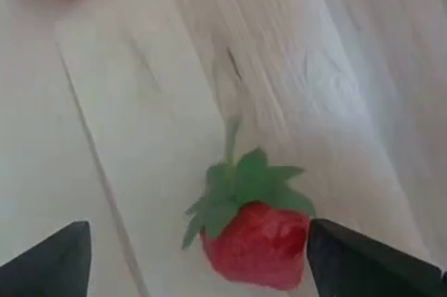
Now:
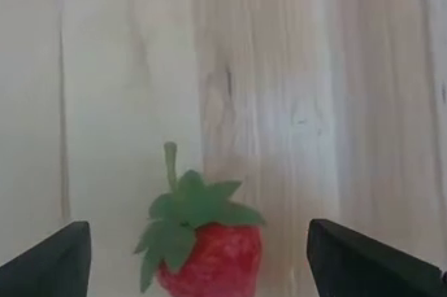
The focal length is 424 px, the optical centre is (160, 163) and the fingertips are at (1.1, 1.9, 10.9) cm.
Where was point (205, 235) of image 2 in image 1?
[249, 213]
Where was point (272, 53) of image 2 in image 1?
[267, 21]
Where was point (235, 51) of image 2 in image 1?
[231, 31]
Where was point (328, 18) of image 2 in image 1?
out of view
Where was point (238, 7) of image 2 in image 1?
out of view
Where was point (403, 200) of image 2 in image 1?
out of view
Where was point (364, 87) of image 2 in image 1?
[371, 20]
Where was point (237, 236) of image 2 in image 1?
[280, 218]
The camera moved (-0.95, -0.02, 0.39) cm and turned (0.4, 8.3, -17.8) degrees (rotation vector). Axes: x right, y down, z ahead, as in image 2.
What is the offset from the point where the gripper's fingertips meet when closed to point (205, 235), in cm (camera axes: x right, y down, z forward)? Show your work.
Match in image 1: (249, 213)
Lens distortion: small
Corrected for the turn = (249, 213) rotated by (-0.4, -8.3, 17.8) degrees = (168, 230)
Parallax in x = 168 − 205 = -37 px
Pixels from centre = 168 − 160 = 8 px
Depth = (focal length × move right − pixels from centre × move ahead) / parallax = (424 × (-0.95) − 8 × 0.39) / (-37) = (-402.8 − 3.12) / (-37) = -405.92 / (-37) = 11.0 cm
Right of the camera = (x − centre x) × depth / focal length = (205 − 160) × 11.0 / 424 = 1.2 cm
Down from the camera = (y − centre y) × depth / focal length = (235 − 163) × 11.0 / 424 = 1.9 cm
From the fingertips = (right, down, depth) − fingertips = (1.2, 1.9, 11.0) − (1.1, 1.9, 10.9) = (0.1, 0.0, 0.1) cm
Between the fingers? yes
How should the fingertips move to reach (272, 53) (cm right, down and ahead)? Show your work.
Match in image 1: (267, 21)
Lens distortion: small
Corrected for the turn = (267, 21) rotated by (-0.4, -8.3, 17.8) degrees = (240, 58)
Parallax in x = 240 − 272 = -32 px
Pixels from centre = 240 − 160 = 80 px
Depth = (focal length × move right − pixels from centre × move ahead) / parallax = (424 × (-0.95) − 80 × 0.39) / (-32) = (-402.8 − 31.2) / (-32) = -434 / (-32) = 13.6 cm
Right of the camera = (x − centre x) × depth / focal length = (272 − 160) × 13.6 / 424 = 3.6 cm
Down from the camera = (y − centre y) × depth / focal length = (53 − 163) × 13.6 / 424 = -3.5 cm
From the fingertips = (right, down, depth) − fingertips = (3.6, -3.5, 13.6) − (1.1, 1.9, 10.9) = (2.5, -5.4, 2.7) cm
Between the fingers? no
